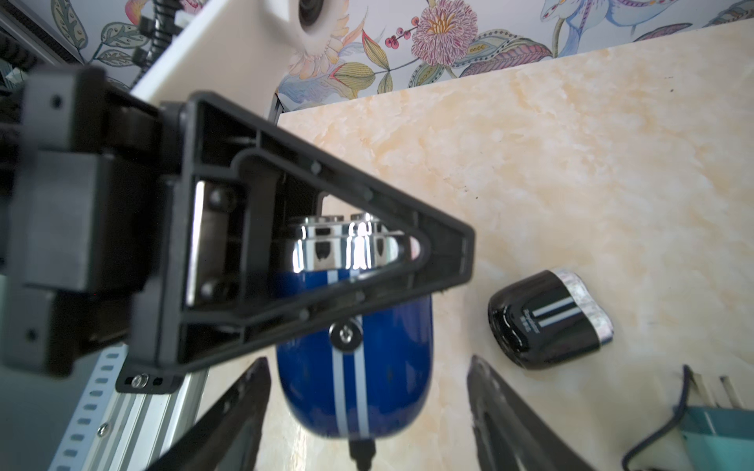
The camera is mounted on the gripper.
**Question:** How far should I advance the hand so its fingertips are level with the black shaver at (550, 322) in m? Tell me briefly.
**Answer:** Close to 0.069 meters.

**Question:** Looking at this frame, should the TCP go left to align with the black shaver at (550, 322)?
**Answer:** No.

